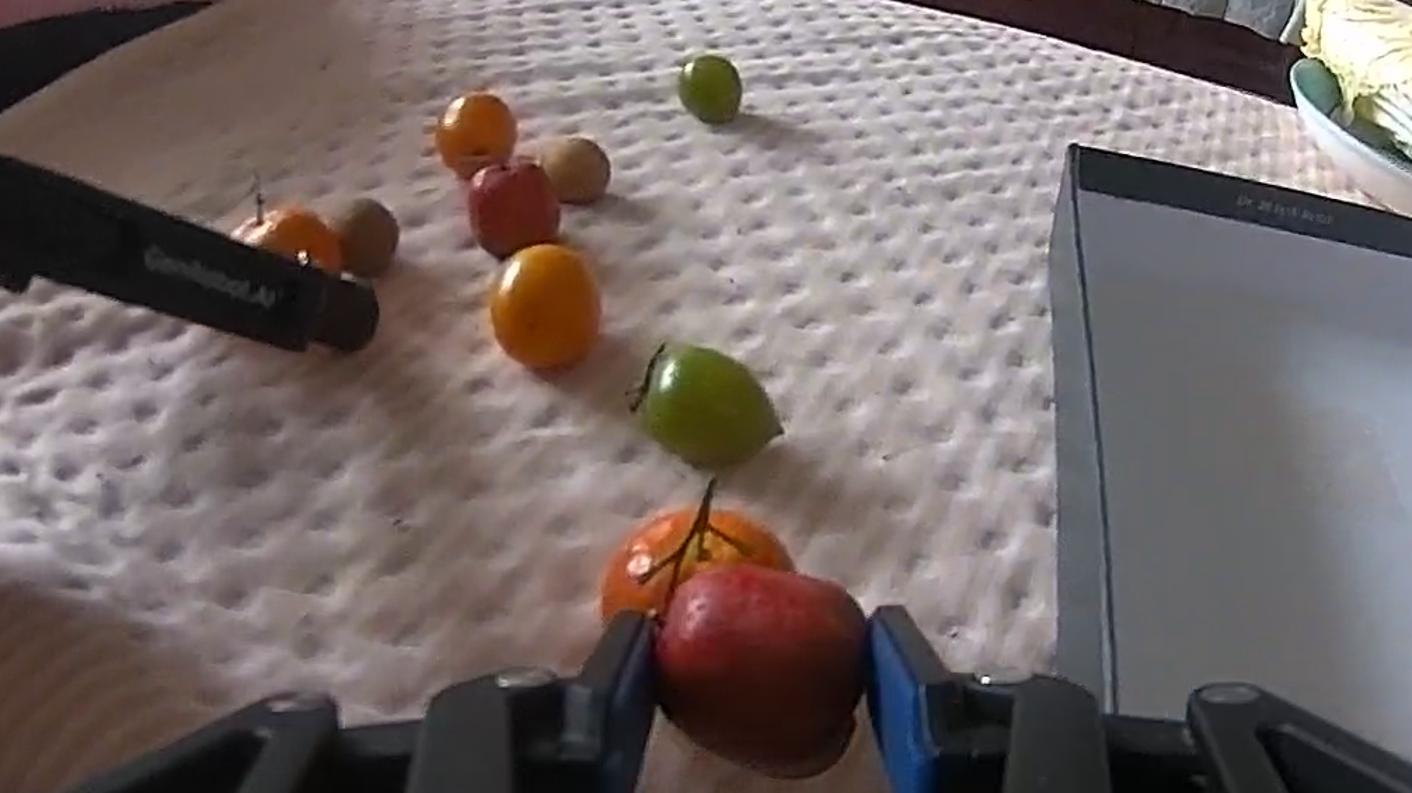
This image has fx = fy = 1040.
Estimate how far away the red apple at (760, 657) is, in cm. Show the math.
Actual span ≈ 2.6 cm
Endpoints: (739, 764), (778, 570)
Span in the image = √((778 − 739)² + (764 − 570)²) = 198 px
Distance from the camera = focal length × actual span / span in the image = 1040 × 2.6 / 198 = 13.7 cm
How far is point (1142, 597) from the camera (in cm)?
22.5
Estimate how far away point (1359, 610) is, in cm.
22.1
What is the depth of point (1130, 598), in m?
0.23
